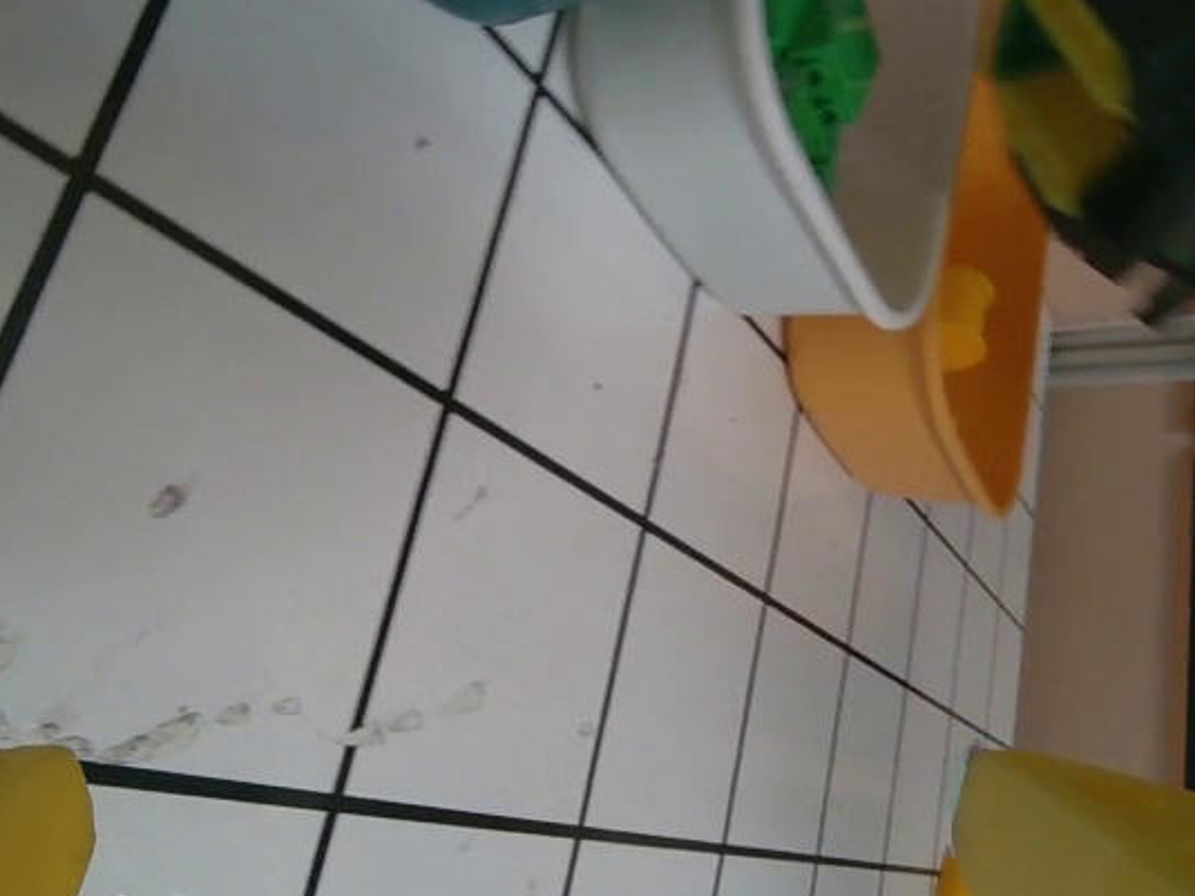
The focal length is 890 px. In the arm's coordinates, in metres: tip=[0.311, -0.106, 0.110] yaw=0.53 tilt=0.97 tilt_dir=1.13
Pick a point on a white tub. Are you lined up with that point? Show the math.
White tub: pixel (675, 79)
Where the gripper would land if it went straight down: (86, 668)
Offset right in the picture: about 0.133 m
Offset up in the picture: about 0.142 m
Picture right, in the arm's axes = (cos(yaw), sin(yaw)) = (cos(0.53), sin(0.53)) = (0.863, 0.506)
Picture up, in the arm's axes = (-sin(yaw), cos(yaw)) = (-0.506, 0.863)
Move = offset right * picture right + offset up * picture up = 0.133 * (0.863, 0.506) + 0.142 * (-0.506, 0.863) = (0.043, 0.190) m
Target = tip + move = (0.311, -0.106) + (0.043, 0.190) = (0.354, 0.084) m
Length of the move = sqrt(0.043^2 + 0.190^2) = 0.195 m
Lined up (within 0.02 m)? 0.195 >= 0.02, so no
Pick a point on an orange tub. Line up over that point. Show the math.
Orange tub: pixel (912, 430)
Where the gripper would land if it went straight down: (86, 668)
Offset right in the picture: about 0.302 m
Offset up in the picture: about 0.057 m
Picture right, in the arm's axes = (cos(yaw), sin(yaw)) = (cos(0.53), sin(0.53)) = (0.863, 0.506)
Picture up, in the arm's axes = (-sin(yaw), cos(yaw)) = (-0.506, 0.863)
Move = offset right * picture right + offset up * picture up = 0.302 * (0.863, 0.506) + 0.057 * (-0.506, 0.863) = (0.232, 0.202) m
Target = tip + move = (0.311, -0.106) + (0.232, 0.202) = (0.543, 0.096) m
Length of the move = sqrt(0.232^2 + 0.202^2) = 0.308 m
Lined up to begin with (within 0.02 m)? 0.308 >= 0.02, so no
